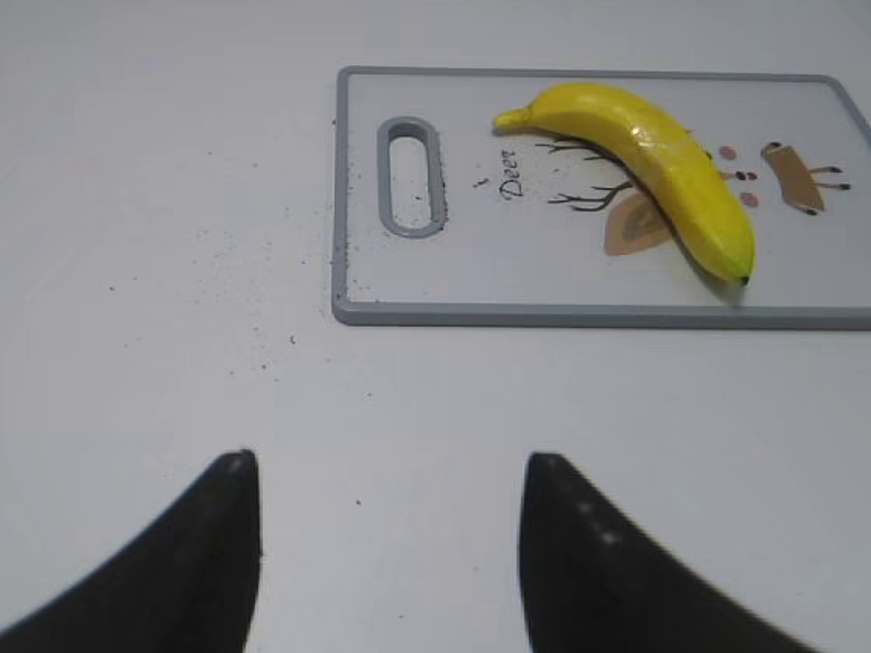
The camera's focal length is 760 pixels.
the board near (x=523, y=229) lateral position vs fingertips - right: 0.082 meters
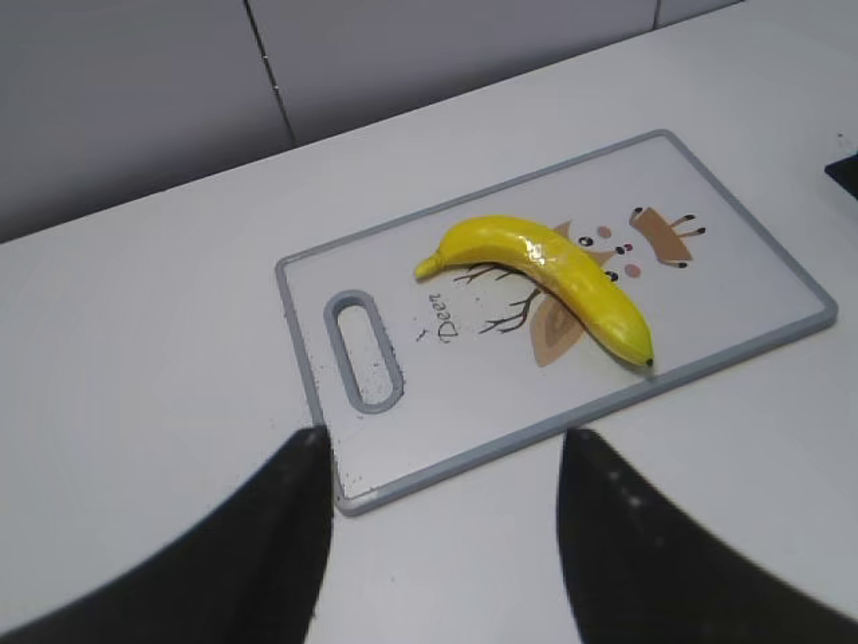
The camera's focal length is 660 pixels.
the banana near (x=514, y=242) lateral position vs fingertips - right: 0.055 meters
